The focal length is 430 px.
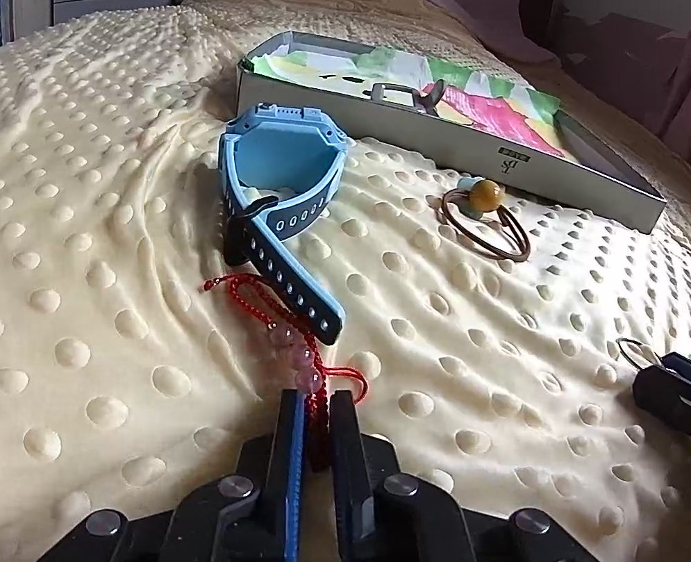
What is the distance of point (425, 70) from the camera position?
1.447 feet

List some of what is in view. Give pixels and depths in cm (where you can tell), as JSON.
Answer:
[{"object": "blue watch", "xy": [280, 178], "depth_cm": 18.9}, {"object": "red cord bracelet", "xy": [283, 321]}]

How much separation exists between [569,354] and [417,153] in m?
0.157

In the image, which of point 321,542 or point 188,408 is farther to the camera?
point 188,408

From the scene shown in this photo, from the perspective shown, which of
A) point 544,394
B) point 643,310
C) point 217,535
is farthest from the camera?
point 643,310

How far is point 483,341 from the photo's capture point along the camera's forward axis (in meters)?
0.151

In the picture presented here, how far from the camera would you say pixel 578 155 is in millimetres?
412

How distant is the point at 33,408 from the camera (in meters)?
0.093

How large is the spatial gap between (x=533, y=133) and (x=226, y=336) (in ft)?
1.398

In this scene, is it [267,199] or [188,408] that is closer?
[188,408]

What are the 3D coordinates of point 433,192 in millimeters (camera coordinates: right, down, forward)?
(47, -47, 224)

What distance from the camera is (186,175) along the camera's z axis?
18.2 cm

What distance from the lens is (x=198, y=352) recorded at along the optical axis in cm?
12.3

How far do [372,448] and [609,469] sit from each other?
8.9cm

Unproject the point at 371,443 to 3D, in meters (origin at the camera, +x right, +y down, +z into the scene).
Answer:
(0.006, 0.037, 0.093)

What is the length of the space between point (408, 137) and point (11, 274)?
224 mm

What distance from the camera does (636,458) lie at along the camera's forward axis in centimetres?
11.7

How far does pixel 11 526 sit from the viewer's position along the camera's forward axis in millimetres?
70
